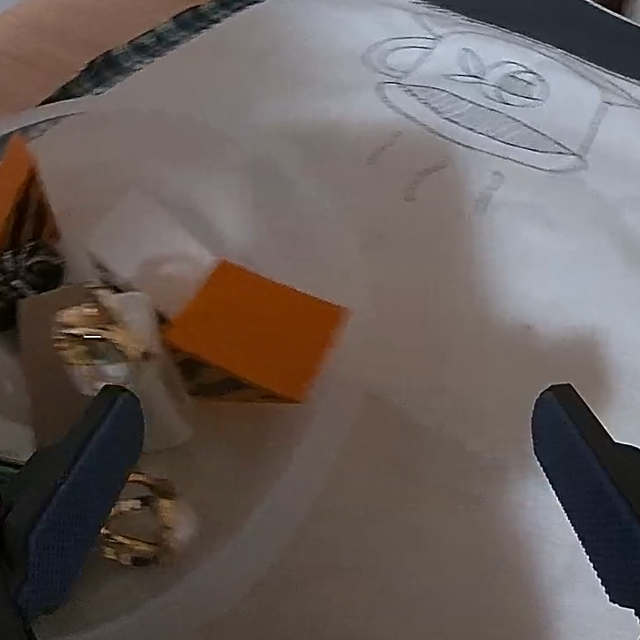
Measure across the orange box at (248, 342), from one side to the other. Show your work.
True span ~ 3.5 cm
Edge pixels: (226, 399), (274, 281)
Apparent span = sqrt((274 - 226)**2 + (399 - 281)**2) = 127 px
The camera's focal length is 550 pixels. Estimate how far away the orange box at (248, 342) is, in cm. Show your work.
Distance = focal length * true span / apparent span = 550 * 3.5 / 127 = 15.2 cm
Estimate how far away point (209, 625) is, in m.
0.121
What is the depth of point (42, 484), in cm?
7.1
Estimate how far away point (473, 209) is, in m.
0.225
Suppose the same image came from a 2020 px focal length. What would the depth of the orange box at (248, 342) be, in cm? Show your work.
Distance = focal length * true span / apparent span = 2020 * 3.5 / 127 = 55.7 cm
